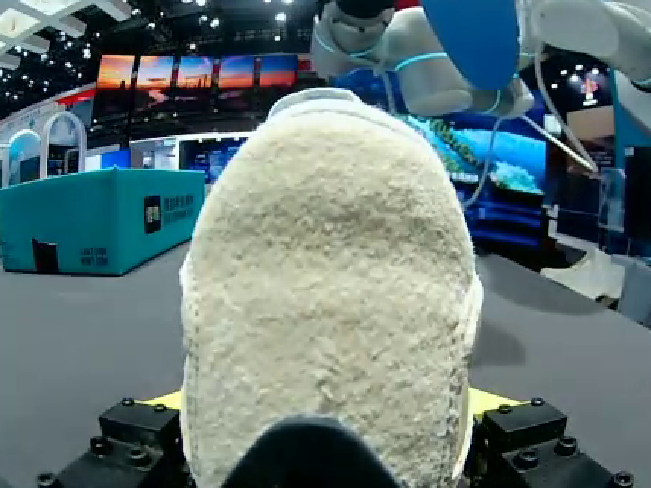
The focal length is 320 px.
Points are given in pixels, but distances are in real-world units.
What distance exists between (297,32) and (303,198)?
577.2cm

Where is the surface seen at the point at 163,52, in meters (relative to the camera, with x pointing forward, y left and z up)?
(4.374, 2.855, 3.386)

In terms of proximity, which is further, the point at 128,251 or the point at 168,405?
the point at 128,251

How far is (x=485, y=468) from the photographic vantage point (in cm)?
5.9

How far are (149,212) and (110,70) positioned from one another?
6.148 meters

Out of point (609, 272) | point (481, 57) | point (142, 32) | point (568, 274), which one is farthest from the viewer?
point (142, 32)

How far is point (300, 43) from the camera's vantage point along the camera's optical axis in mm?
4644

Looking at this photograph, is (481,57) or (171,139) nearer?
(481,57)

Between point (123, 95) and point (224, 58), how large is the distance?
74.68 inches

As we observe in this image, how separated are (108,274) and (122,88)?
5.952 m

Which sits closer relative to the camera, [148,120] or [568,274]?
[568,274]

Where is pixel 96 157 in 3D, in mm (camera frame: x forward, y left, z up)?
(4547, 4097, 1631)

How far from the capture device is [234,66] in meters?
4.687

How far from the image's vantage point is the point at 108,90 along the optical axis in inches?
170.70

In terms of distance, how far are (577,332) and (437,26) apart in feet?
0.947

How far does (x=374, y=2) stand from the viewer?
281 millimetres

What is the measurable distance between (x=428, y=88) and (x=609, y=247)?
7.306ft

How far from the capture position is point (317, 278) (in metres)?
0.052

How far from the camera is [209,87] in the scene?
4.704 m

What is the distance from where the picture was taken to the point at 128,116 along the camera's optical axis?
178.35 inches

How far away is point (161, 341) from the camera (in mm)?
211

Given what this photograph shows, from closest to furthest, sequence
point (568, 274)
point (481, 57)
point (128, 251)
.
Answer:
point (481, 57) → point (128, 251) → point (568, 274)

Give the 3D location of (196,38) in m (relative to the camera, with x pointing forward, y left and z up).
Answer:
(4.403, 2.248, 3.562)
